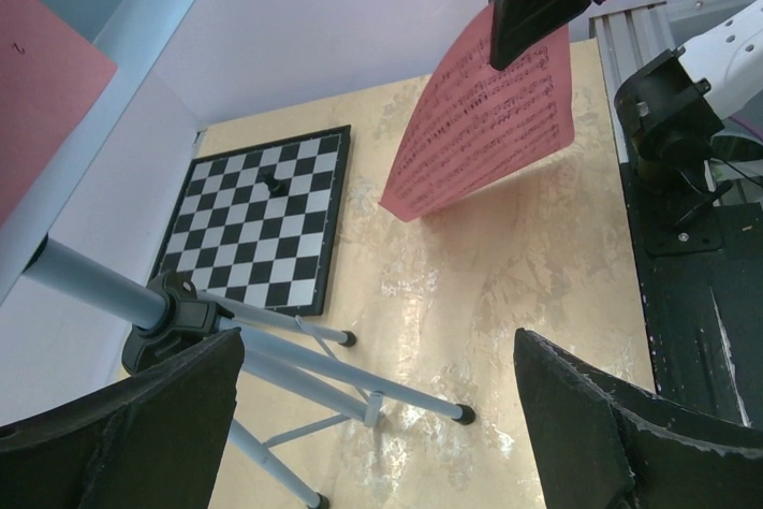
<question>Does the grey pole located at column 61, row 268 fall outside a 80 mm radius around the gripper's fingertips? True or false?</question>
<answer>True.</answer>
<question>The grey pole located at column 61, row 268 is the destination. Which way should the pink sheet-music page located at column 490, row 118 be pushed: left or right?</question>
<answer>Left.</answer>
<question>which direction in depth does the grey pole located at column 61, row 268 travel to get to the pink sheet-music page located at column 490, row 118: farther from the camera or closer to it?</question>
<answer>Farther.</answer>
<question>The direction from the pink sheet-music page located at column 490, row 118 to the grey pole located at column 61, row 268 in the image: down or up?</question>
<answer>Down.</answer>
